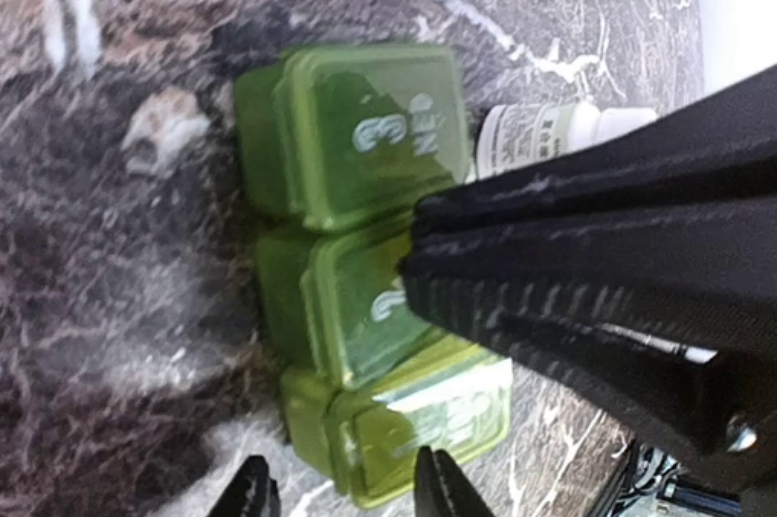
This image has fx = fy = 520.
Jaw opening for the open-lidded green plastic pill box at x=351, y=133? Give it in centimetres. 2.8
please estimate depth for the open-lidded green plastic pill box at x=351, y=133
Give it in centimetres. 8.1
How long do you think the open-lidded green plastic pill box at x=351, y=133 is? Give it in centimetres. 4.2
